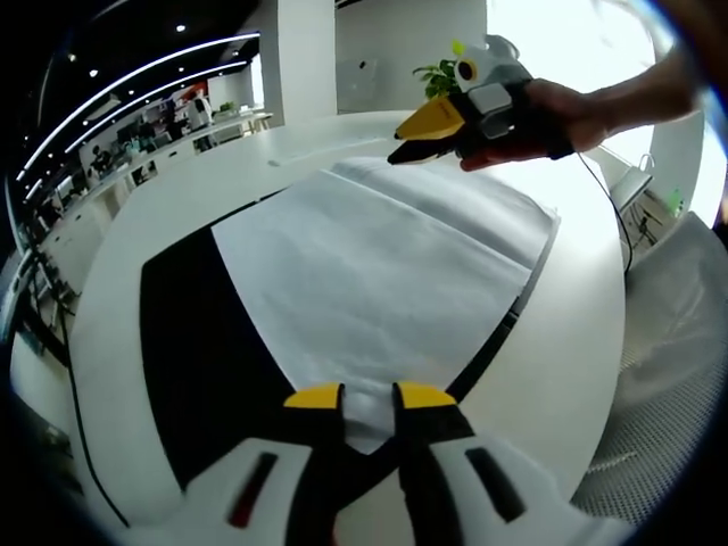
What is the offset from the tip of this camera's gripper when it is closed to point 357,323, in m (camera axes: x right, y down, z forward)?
(-0.010, -0.026, 0.035)

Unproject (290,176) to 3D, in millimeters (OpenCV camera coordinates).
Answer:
(-123, -153, 349)

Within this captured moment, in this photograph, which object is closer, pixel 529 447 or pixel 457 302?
pixel 529 447

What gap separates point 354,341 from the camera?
5.58 inches

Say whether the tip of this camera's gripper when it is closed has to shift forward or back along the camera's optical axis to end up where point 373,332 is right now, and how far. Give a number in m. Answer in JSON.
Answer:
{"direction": "forward", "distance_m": 0.030}

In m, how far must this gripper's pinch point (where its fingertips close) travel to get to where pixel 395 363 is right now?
0.020

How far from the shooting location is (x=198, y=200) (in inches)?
12.72

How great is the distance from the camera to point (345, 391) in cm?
11.8

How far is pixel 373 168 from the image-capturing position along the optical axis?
318mm

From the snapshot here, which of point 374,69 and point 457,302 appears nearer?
point 457,302

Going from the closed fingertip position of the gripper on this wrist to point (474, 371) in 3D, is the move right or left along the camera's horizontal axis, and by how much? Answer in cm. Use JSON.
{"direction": "right", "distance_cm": 6.1}

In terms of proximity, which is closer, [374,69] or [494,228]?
[494,228]

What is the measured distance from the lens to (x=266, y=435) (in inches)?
2.45

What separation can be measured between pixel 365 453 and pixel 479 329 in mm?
103

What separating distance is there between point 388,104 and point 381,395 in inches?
128.59

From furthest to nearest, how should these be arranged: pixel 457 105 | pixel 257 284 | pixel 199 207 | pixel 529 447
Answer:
pixel 199 207 > pixel 257 284 > pixel 457 105 > pixel 529 447

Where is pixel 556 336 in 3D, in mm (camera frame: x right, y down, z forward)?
(144, 48, 136)

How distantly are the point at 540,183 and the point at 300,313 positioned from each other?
1.596ft

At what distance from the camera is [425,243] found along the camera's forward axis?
0.665 ft

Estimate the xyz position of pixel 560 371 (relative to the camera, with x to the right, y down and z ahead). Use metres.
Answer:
(0.133, 0.069, 0.115)

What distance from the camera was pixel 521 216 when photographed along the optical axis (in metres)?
0.237

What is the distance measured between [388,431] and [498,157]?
23.1 cm

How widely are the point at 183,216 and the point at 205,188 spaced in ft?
0.363

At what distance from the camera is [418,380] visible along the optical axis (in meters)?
0.122

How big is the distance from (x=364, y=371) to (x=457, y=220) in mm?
173

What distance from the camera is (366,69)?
2.306 m

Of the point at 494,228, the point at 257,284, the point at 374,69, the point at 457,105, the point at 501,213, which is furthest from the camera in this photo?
the point at 374,69
